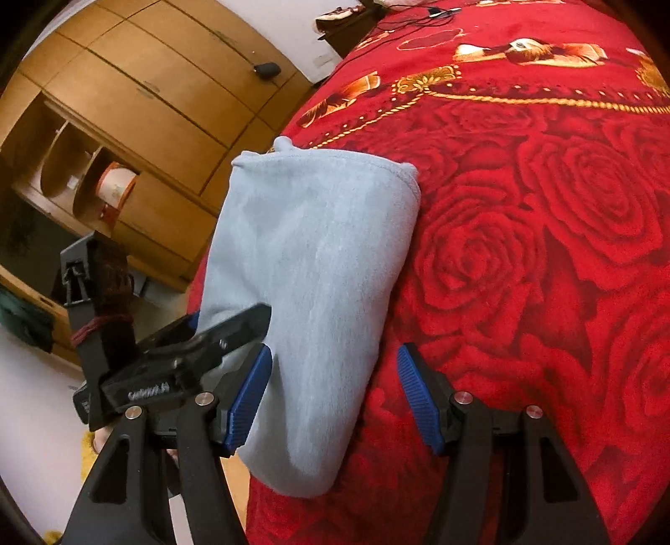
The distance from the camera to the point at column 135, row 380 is 96 mm.
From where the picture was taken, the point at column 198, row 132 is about 1289 mm away.
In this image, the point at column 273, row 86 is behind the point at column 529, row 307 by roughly 1549 mm.
